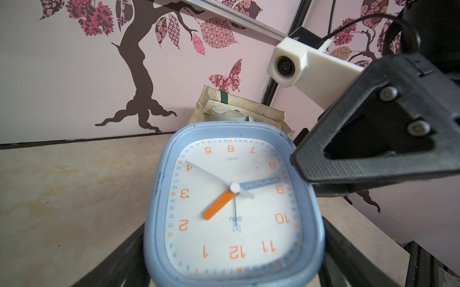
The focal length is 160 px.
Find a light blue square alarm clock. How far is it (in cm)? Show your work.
Location: (235, 227)
Edges: (149, 204), (317, 204)
Span in the image = 317 - 149 = 168 px
Real span ≈ 9.0 cm
Distance = focal length · real span / span in the image = 160 · 9.0 / 168 = 8.6 cm
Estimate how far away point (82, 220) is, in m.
0.30
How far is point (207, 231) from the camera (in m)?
0.09
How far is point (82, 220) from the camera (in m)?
0.31
